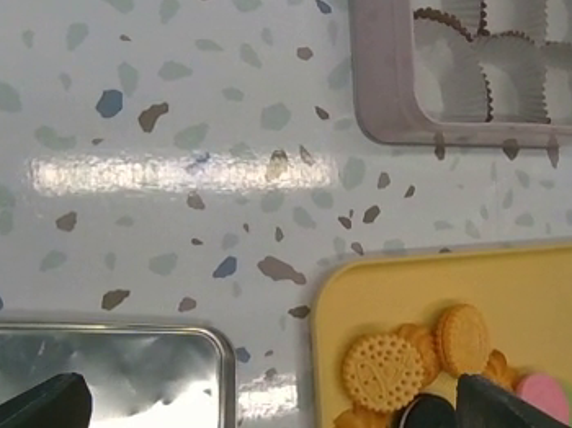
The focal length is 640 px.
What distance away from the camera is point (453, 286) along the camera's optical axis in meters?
0.410

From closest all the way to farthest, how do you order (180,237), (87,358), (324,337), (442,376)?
(87,358) < (180,237) < (324,337) < (442,376)

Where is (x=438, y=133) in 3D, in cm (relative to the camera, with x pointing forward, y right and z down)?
(37.0, 8.8, -4.6)

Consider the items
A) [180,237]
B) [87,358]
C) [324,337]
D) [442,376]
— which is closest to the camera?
[87,358]

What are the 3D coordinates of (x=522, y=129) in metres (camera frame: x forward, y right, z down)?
(0.379, 0.140, -0.049)

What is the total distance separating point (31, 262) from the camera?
1.013 ft

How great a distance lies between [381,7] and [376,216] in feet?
0.391

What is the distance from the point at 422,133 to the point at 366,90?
0.041 meters

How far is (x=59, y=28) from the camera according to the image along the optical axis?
0.324 metres

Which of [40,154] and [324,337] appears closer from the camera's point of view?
[40,154]

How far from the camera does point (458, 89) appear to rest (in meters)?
0.400

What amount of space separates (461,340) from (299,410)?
11.0 cm

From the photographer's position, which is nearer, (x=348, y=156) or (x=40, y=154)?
(x=40, y=154)

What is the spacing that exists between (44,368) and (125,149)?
0.380 feet

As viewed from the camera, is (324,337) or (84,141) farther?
(324,337)

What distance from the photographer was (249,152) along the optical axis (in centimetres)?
36.0

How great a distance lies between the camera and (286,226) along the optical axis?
1.201ft

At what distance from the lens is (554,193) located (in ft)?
1.496

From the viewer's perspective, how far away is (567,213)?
461mm

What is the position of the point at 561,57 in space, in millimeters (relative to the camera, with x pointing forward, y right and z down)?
(434, 186, -105)

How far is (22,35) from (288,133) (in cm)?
14.4

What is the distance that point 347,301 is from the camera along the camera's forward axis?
0.377 m

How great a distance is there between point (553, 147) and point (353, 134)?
166 mm
